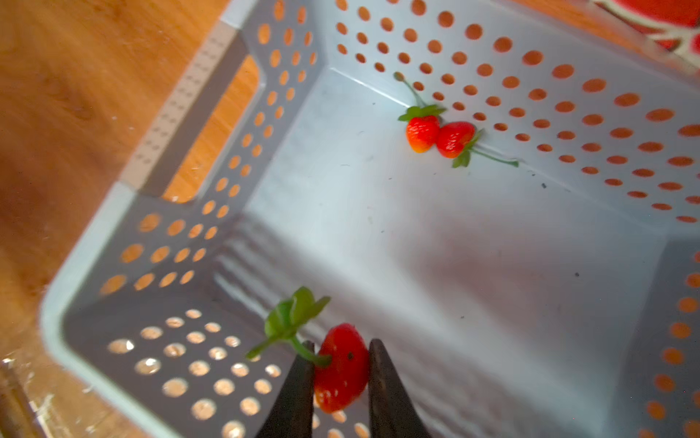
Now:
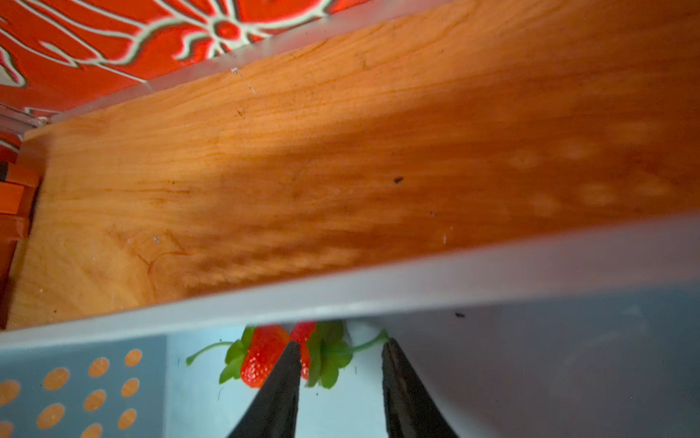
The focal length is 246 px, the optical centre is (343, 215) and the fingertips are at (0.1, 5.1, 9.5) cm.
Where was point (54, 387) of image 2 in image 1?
[263, 41]
